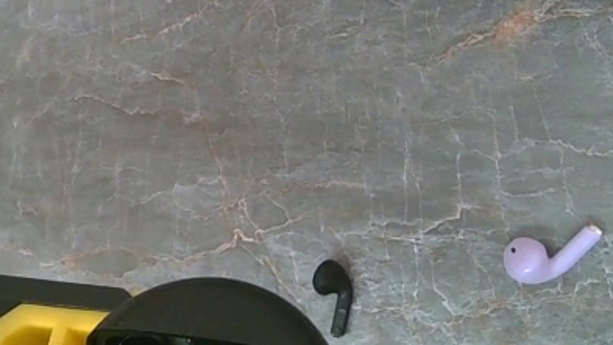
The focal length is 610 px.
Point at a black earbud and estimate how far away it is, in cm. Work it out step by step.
Location: (331, 280)
Edges: (324, 262), (347, 322)
Span in the image = sqrt((347 - 324)^2 + (322 - 262)^2) = 64 px
Actual span: about 2.7 cm
Depth = focal length * actual span / span in the image = 610 * 2.7 / 64 = 25.7 cm
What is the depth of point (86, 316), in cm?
13.0
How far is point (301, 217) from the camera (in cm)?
27.7
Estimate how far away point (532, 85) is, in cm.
22.6
